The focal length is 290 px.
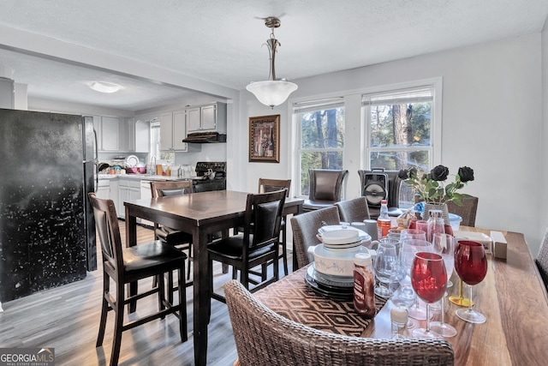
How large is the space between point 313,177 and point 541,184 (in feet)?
7.17

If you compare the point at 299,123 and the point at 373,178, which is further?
the point at 299,123

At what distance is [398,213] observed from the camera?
2777 millimetres

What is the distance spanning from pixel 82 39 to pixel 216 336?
2.82 meters

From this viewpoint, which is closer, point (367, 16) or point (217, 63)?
point (367, 16)

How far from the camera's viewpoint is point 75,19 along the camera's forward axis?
232 cm

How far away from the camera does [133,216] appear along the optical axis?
7.14ft

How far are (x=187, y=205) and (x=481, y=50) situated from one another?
310 centimetres

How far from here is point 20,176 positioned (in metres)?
2.53

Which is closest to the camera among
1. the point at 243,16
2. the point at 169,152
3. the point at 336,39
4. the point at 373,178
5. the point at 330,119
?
the point at 243,16

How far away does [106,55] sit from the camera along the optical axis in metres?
3.02

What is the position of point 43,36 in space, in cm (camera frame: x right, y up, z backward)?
(-206, 131, -261)

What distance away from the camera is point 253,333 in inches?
19.0

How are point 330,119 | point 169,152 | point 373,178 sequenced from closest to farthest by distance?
point 373,178 → point 330,119 → point 169,152

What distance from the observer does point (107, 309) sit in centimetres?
186

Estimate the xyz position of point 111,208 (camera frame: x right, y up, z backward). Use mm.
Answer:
(-871, -138, -1568)

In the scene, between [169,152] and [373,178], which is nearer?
[373,178]

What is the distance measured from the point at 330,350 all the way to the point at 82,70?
436 centimetres

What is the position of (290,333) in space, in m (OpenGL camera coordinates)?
(0.02, -0.22, -0.42)

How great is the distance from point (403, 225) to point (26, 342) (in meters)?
2.51

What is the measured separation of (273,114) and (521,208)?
3074mm

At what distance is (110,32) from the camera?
2.55m

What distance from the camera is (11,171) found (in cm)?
249
